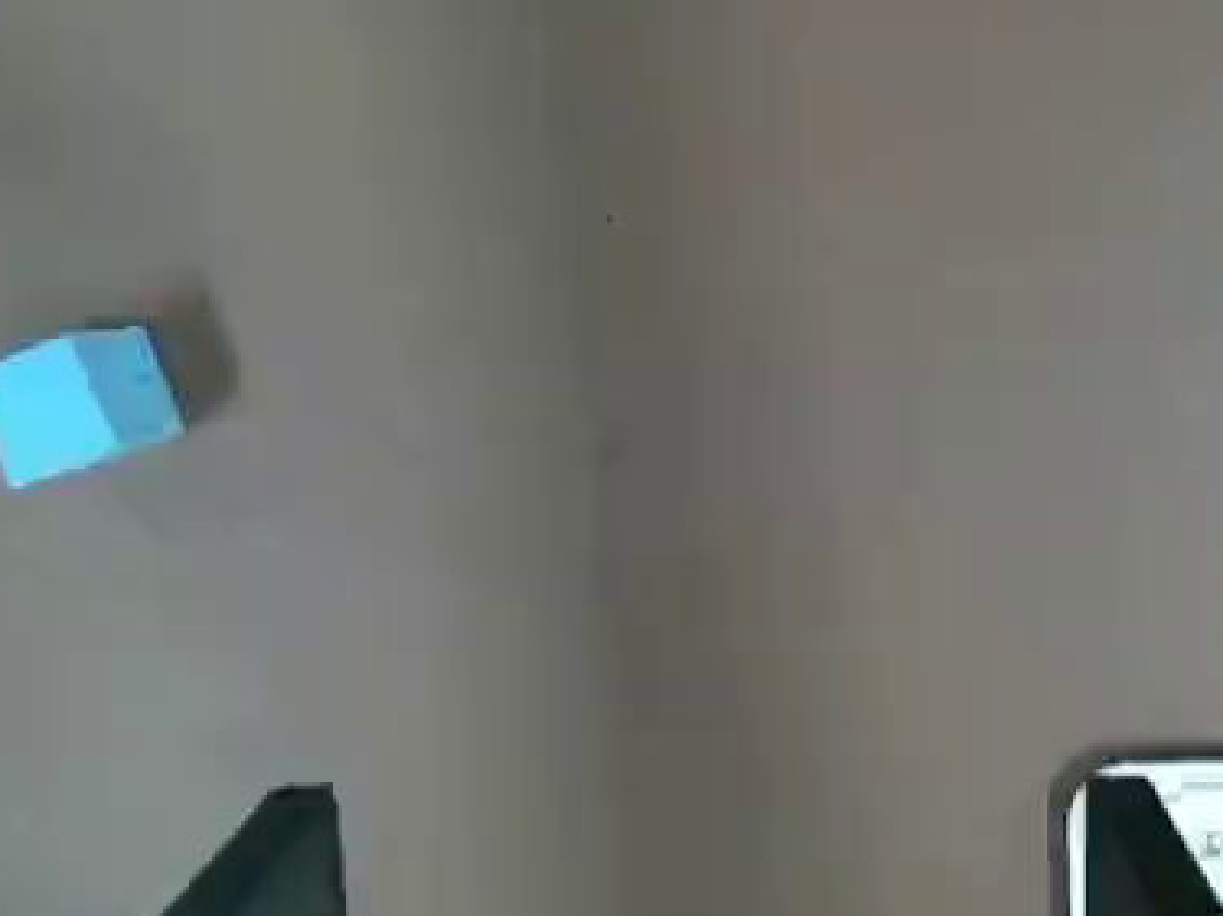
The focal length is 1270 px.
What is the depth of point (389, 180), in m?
0.64
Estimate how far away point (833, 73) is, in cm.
62.4
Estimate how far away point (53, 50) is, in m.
0.65
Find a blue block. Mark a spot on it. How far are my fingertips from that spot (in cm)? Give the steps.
Where the fingertips would meet: at (724, 787), depth ≈ 15.6 cm
Blue block: at (76, 402), depth ≈ 59.9 cm
Ahead = object depth − fingertip depth = 59.9 − 15.6 = 44.3 cm
Right of the fingertips ≈ -33.3 cm
Down from the fingertips ≈ -2.7 cm
Distance = √(ahead² + right² + down²) = √(44.3² + (-33.3)² + (-2.7)²) = 55.5 cm
